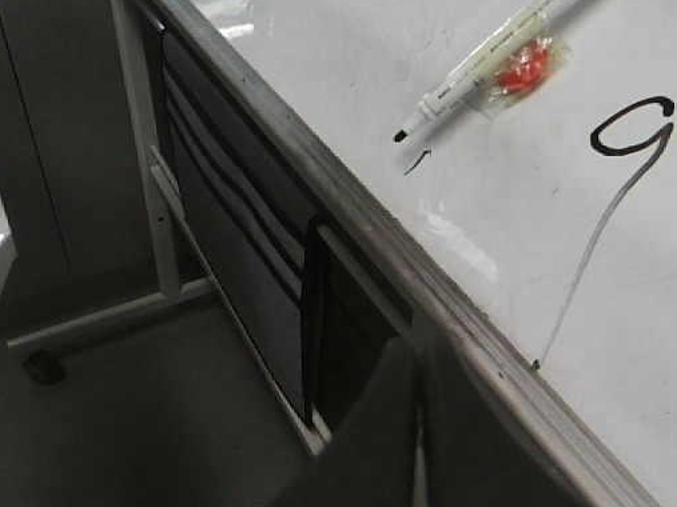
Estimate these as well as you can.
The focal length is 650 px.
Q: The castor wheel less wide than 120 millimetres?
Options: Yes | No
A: Yes
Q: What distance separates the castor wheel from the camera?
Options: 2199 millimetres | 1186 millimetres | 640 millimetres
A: 1186 millimetres
